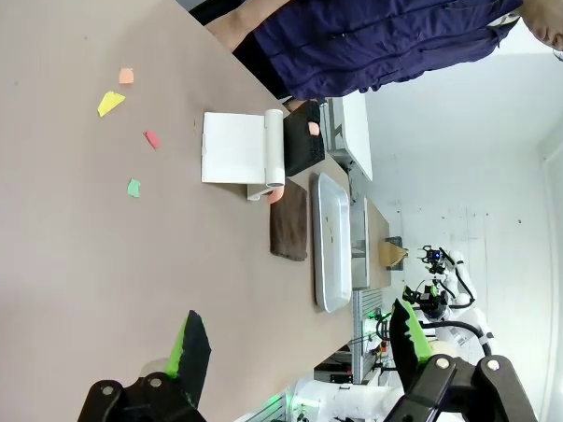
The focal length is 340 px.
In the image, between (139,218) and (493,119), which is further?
(493,119)

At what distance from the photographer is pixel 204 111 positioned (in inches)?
17.49

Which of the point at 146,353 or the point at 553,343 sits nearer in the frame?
the point at 146,353

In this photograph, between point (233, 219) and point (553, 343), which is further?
point (553, 343)

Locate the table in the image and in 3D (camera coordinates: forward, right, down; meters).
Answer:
(71, 268), at (0.245, -0.178, 0.046)

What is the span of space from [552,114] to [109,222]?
3477 millimetres

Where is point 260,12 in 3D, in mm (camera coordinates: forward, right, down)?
(583, -42, -390)

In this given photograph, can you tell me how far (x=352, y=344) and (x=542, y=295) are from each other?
2.255 meters

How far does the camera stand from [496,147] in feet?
10.235

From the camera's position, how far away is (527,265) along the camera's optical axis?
2.843m

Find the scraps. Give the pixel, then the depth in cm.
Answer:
[109,103], 29.5 cm

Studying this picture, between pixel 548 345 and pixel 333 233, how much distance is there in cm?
335.5

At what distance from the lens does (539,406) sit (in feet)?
7.879

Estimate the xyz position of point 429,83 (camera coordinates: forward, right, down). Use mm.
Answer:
(2381, 1176, -1028)

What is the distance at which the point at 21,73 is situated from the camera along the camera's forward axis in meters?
0.202

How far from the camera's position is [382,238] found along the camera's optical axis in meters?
2.807

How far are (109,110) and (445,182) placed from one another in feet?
12.067

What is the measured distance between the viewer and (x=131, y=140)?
0.322 m

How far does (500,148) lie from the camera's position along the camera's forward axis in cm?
313.2
